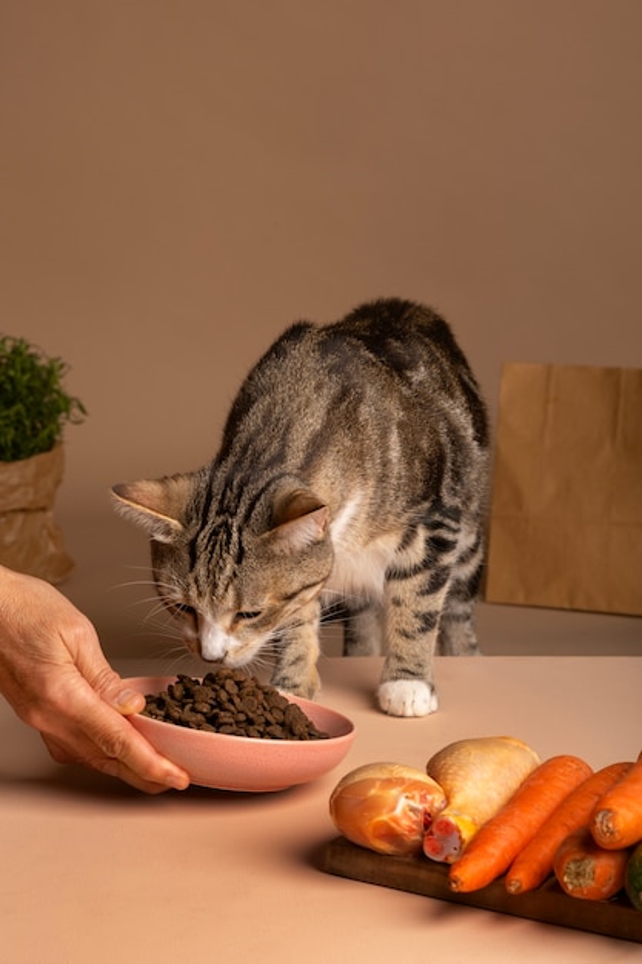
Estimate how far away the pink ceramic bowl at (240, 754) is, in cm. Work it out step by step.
Opposite edges: (131, 719), (346, 754)
True size ≈ 13.5 cm
Apparent size = √((346 − 131)² + (754 − 719)²) = 218 px
Focal length ≈ 1900 px
Distance = focal length × true size / apparent size = 1900 × 13.5 / 218 = 117.7 cm
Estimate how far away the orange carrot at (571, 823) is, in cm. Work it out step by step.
Opposite edges: (613, 764), (511, 893)
True size ≈ 9.1 cm
Apparent size = √((613 − 511)² + (893 − 764)²) = 164 px
Distance = focal length × true size / apparent size = 1900 × 9.1 / 164 = 105.4 cm
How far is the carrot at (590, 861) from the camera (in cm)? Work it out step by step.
Opposite edges: (553, 863), (627, 863)
True size ≈ 3.9 cm
Apparent size = 627 − 553 = 74 px
Distance = focal length × true size / apparent size = 1900 × 3.9 / 74 = 100.1 cm
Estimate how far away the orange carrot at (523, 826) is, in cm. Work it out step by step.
Opposite edges: (575, 757), (456, 893)
True size ≈ 10.1 cm
Apparent size = √((575 − 456)² + (893 − 757)²) = 181 px
Distance = focal length × true size / apparent size = 1900 × 10.1 / 181 = 106.0 cm
